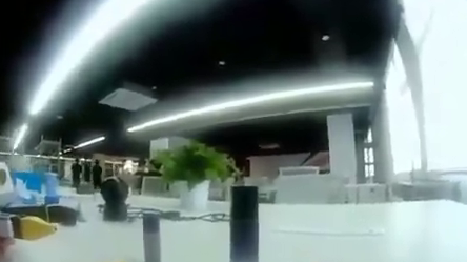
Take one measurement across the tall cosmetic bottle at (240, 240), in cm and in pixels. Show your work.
Actual size ≈ 3.0 cm
Endpoints: (229, 240), (258, 240)
Apparent size = 258 - 229 = 29 px
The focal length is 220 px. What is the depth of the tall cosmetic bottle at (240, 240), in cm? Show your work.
Distance = focal length · actual size / apparent size = 220 · 3.0 / 29 = 22.8 cm
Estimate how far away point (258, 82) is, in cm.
360.5
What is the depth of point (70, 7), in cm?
156.1
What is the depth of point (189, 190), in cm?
98.3
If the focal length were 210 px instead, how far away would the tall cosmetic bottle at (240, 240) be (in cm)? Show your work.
Distance = focal length · actual size / apparent size = 210 · 3.0 / 29 = 21.7 cm
